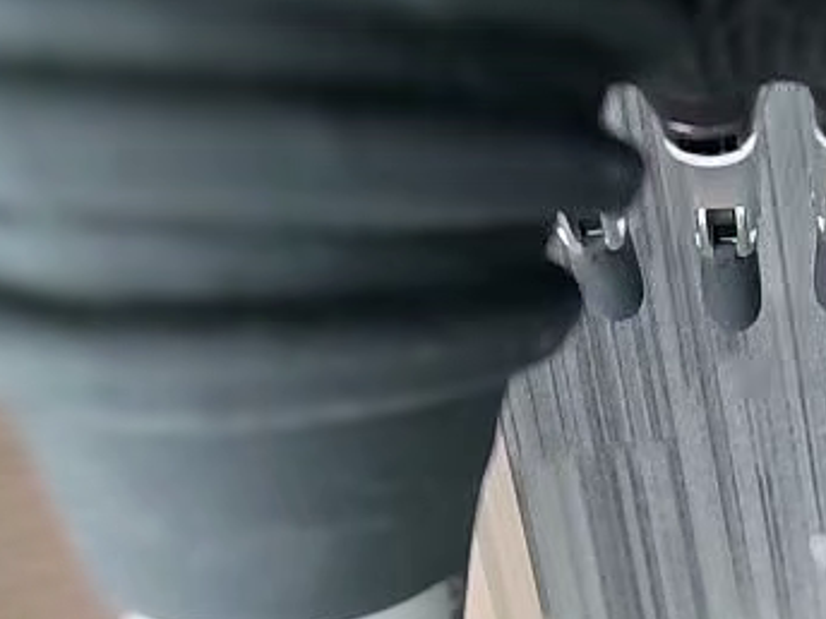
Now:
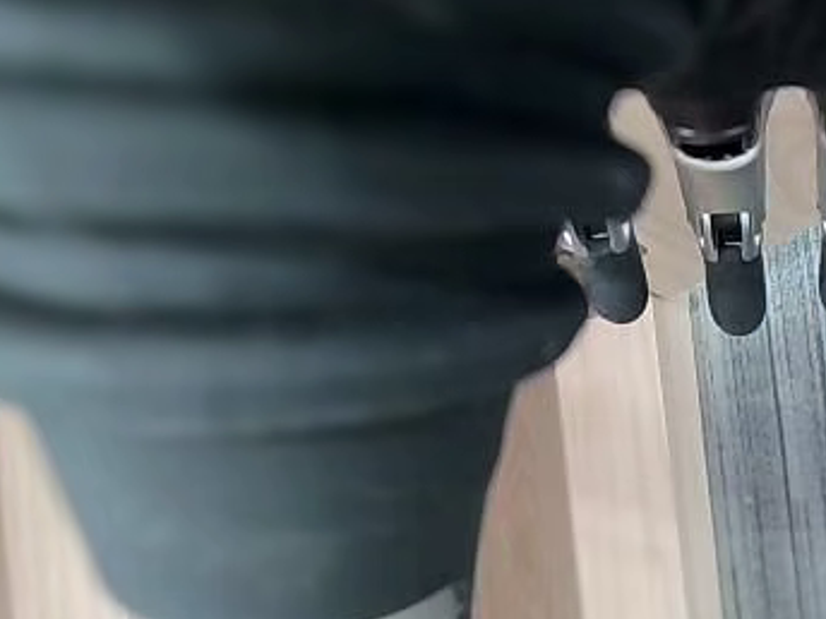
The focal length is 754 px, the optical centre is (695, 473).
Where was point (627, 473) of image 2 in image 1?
hidden
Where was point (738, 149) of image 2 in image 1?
on the gripper
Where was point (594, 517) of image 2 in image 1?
hidden
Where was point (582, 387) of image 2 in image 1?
hidden
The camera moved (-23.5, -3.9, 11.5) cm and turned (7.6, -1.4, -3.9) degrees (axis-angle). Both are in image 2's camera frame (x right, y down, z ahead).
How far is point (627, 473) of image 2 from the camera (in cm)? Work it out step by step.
Match in image 1: hidden, so can't triangulate
Estimated depth ≈ 64.4 cm
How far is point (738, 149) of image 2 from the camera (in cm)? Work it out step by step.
Match in image 1: it moves with the camera, so can't triangulate
Estimated depth ≈ 13.0 cm
